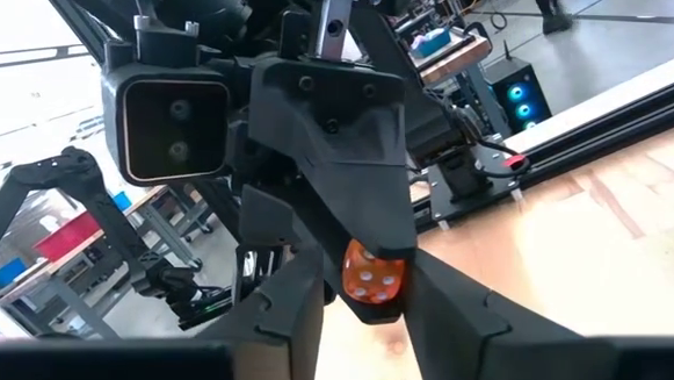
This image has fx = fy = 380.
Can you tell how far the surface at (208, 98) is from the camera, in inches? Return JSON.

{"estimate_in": 5.9}

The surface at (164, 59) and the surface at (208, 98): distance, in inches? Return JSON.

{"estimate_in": 0.8}

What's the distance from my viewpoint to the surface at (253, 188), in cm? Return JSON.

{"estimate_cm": 15.9}

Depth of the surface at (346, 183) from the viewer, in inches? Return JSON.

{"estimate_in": 4.8}

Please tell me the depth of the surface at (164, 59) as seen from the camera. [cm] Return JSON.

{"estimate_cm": 14.3}

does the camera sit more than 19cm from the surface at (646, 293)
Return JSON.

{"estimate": true}

